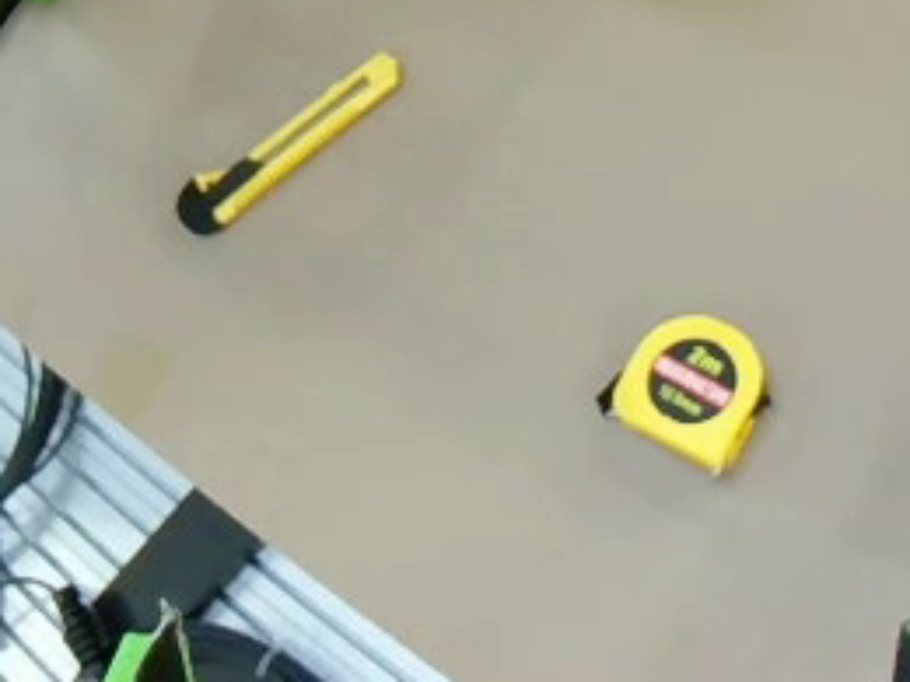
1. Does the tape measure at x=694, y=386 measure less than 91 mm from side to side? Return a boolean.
true
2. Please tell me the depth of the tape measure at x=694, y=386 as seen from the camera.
21.0 in.
